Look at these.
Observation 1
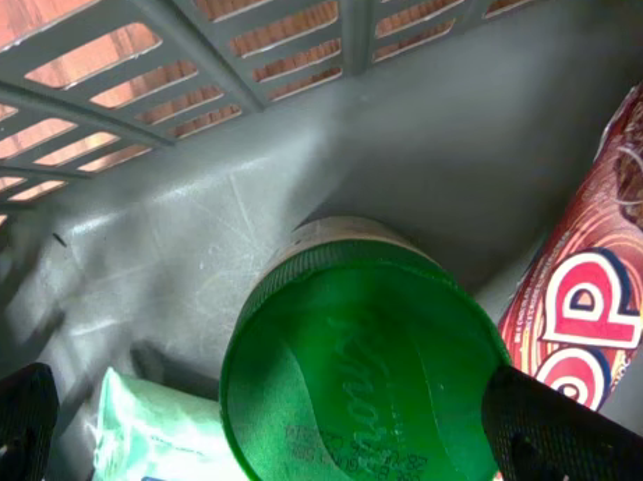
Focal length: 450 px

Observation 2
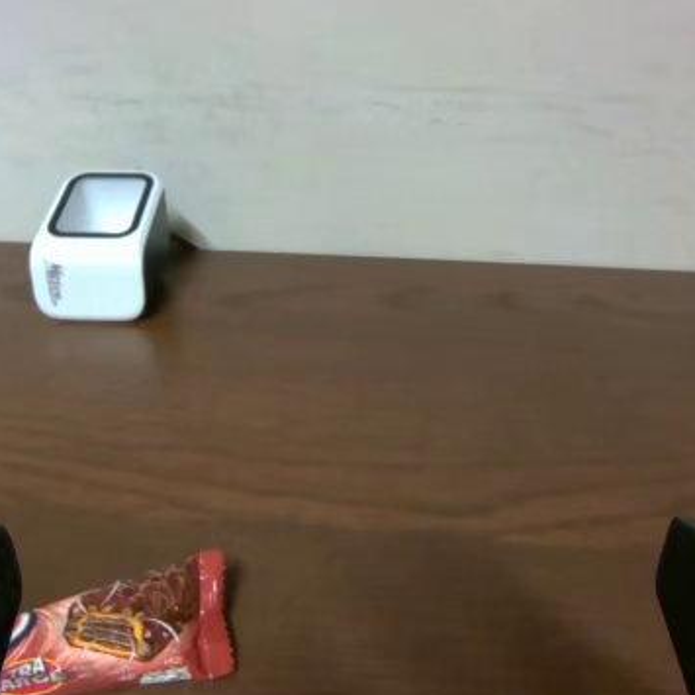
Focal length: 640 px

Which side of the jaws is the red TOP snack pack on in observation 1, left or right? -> right
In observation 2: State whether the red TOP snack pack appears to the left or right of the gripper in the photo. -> left
